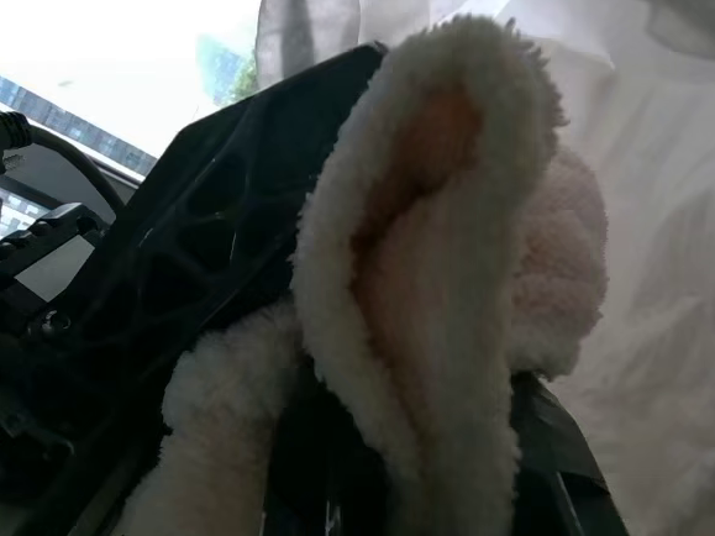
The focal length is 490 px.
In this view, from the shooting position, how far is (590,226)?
0.230 ft

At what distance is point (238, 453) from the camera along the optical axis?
0.06 meters

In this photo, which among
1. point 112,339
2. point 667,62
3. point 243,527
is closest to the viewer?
point 243,527

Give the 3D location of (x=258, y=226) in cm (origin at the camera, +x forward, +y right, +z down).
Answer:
(6.9, -1.4, -0.6)

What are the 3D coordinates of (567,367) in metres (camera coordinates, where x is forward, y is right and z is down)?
(0.067, 0.029, 0.014)

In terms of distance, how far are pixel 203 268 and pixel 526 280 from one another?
0.151ft

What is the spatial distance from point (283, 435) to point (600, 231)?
5.3 cm

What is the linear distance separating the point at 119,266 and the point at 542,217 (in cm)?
6.5

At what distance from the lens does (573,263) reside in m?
0.07

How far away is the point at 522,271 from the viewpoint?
0.212 feet

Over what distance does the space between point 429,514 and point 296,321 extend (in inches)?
1.12

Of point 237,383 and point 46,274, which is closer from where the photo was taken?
point 237,383

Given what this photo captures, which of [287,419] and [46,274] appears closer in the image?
[287,419]

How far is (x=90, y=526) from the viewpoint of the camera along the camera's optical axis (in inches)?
2.67

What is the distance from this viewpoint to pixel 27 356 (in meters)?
0.09

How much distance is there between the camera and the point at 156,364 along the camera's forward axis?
76 mm

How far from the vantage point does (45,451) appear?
8.9 cm

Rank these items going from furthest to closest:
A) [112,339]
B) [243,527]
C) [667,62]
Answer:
[667,62] > [112,339] > [243,527]

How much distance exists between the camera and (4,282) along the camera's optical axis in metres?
0.09

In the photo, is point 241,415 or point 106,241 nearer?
point 241,415

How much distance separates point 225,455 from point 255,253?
0.03 meters

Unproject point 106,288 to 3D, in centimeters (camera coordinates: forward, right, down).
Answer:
(7.9, -4.1, 0.3)

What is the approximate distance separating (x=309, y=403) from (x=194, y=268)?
0.03 m
